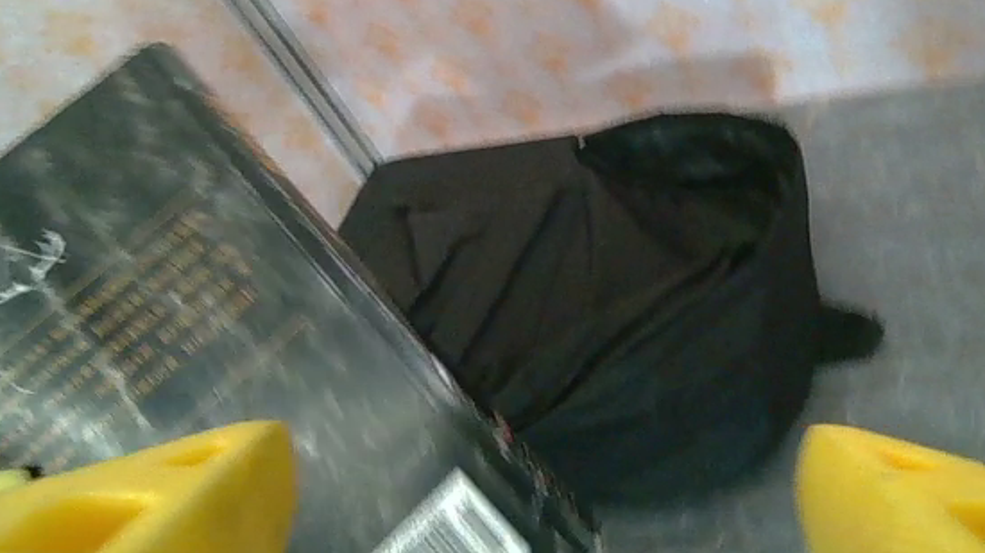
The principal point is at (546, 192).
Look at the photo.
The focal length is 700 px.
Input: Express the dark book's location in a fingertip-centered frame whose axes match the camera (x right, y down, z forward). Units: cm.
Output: (-11.3, -0.5, 11.1)
